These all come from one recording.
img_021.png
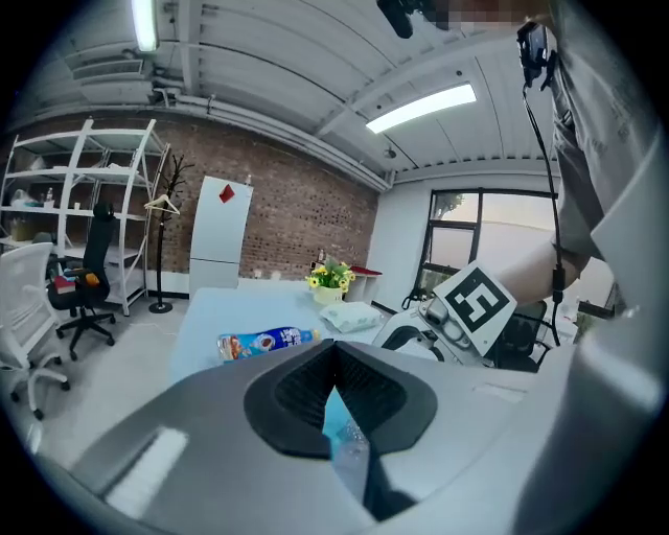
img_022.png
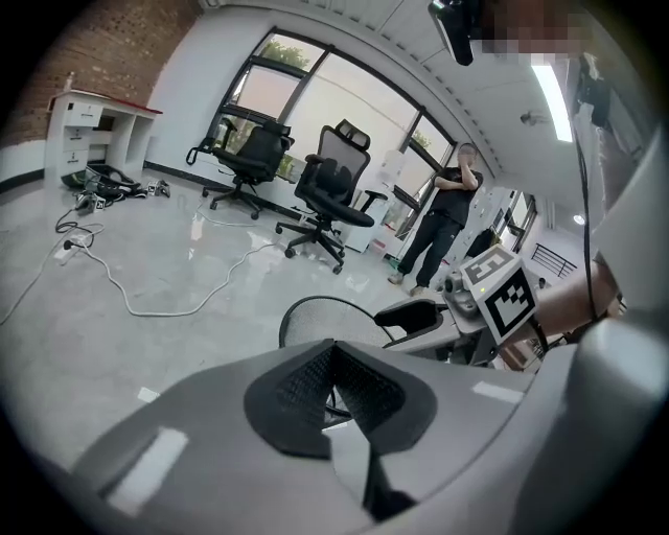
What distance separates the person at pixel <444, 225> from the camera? The depth is 1.40 metres.
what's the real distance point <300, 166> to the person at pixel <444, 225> Roughly 2.01 metres in a straight line.
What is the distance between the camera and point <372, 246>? About 2.23 metres.
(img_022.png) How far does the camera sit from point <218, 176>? About 1.58 metres from the camera.
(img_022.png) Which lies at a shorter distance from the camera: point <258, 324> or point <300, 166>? Point <258, 324> sits closer.
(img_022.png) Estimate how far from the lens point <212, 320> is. 0.41 metres.
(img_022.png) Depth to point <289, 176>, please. Estimated at 2.06 metres.
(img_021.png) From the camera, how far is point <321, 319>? I'd estimate 0.51 metres.
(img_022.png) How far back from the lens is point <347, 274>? The depth is 1.25 metres.
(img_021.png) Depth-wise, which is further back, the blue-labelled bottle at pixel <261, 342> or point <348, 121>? Point <348, 121> is farther.
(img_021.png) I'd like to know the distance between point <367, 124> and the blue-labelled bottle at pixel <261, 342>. Close to 2.19 metres.
